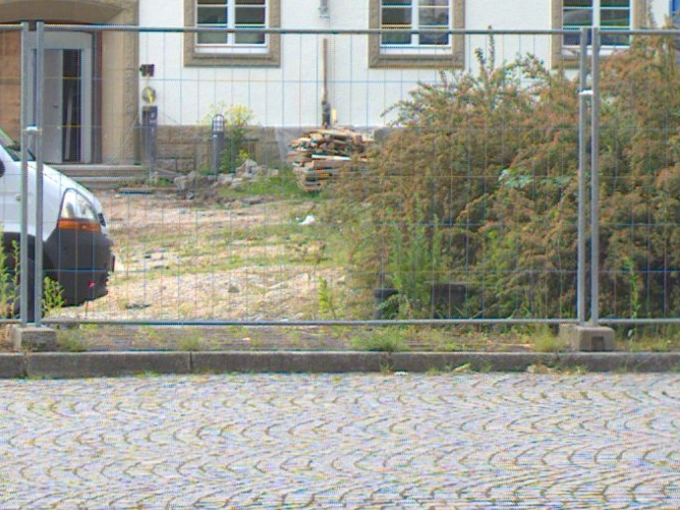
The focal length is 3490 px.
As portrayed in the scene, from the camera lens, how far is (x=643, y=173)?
23.8m

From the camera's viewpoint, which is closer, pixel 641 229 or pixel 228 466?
pixel 228 466

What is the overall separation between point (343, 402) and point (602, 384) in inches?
73.4

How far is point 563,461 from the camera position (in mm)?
14656

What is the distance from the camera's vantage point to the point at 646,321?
22525 mm

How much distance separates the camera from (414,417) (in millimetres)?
16499

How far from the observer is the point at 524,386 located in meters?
18.5

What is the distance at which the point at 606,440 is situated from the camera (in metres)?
15.5

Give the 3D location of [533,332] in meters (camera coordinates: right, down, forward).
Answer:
(1.24, 0.49, 22.38)

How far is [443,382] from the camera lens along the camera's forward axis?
1941 cm

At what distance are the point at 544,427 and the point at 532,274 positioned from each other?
674cm

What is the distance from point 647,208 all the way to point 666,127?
0.74 meters

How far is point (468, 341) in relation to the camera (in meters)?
21.6

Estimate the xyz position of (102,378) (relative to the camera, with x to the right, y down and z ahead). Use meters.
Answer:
(-1.35, 0.70, 19.87)

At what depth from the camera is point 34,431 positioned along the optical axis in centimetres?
1600

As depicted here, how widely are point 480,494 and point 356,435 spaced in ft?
7.73

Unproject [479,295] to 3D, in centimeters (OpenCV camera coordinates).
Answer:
(93, 27, 2322)

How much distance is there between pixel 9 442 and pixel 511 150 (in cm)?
932

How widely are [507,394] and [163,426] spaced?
8.07ft
